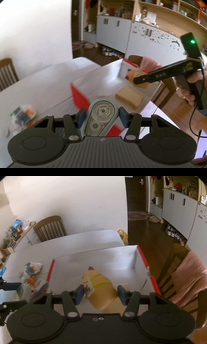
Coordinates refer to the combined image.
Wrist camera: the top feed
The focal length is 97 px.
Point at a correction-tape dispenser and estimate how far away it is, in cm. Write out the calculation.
Location: (101, 116)
Endpoints: (86, 114), (113, 124)
Size in pixels = √((113 - 86)² + (124 - 114)²) = 29 px
True size ≈ 3.9 cm
Distance from the camera = focal length × true size / size in pixels = 97 × 3.9 / 29 = 13.0 cm
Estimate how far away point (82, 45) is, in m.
2.56
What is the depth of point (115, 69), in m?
0.48
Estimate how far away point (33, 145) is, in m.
0.04
